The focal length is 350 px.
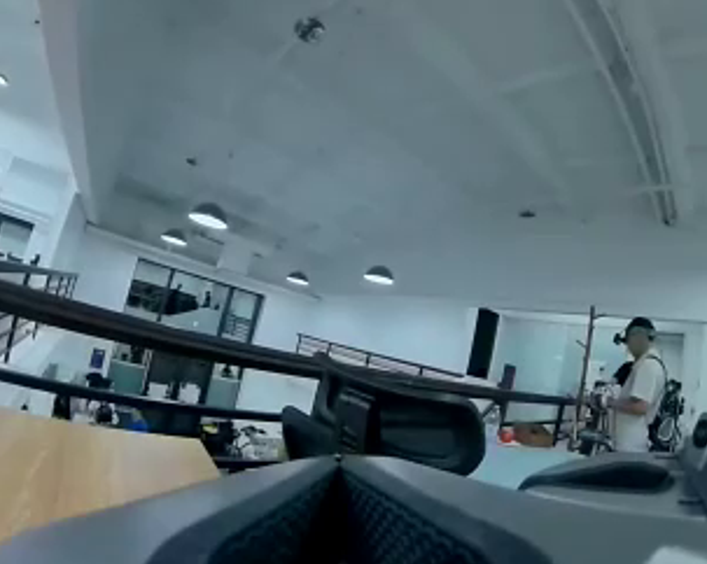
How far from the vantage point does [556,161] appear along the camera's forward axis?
365.8 centimetres

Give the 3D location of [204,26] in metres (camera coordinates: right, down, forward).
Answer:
(-1.367, -2.397, 2.681)

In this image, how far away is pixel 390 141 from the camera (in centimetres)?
401.6

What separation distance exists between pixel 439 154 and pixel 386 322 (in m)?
2.96

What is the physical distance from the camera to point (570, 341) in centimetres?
492.2

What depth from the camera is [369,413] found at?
1.661ft

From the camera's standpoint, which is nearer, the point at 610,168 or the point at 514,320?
the point at 610,168

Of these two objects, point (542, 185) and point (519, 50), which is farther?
point (542, 185)

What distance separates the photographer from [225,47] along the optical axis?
2.93m

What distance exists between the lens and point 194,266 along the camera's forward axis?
591.3 cm

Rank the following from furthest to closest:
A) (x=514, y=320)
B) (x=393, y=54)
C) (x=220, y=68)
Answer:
1. (x=514, y=320)
2. (x=220, y=68)
3. (x=393, y=54)

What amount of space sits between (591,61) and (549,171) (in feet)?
5.58

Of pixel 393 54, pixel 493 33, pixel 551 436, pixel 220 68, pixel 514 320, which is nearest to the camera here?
pixel 551 436

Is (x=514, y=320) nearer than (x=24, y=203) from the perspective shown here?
No

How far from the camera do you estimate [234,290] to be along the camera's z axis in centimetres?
606.5

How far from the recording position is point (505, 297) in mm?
5157

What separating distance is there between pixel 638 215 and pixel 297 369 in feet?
17.11

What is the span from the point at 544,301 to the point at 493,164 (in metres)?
2.22

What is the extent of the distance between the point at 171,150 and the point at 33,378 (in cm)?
500.0

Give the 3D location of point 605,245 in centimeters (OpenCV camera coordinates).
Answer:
(361.1, -52.0, 443.8)

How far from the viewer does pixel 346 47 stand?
2.82m

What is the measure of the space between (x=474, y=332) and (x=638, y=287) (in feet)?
8.16

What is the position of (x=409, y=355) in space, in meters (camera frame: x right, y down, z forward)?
(0.923, 1.209, 5.661)
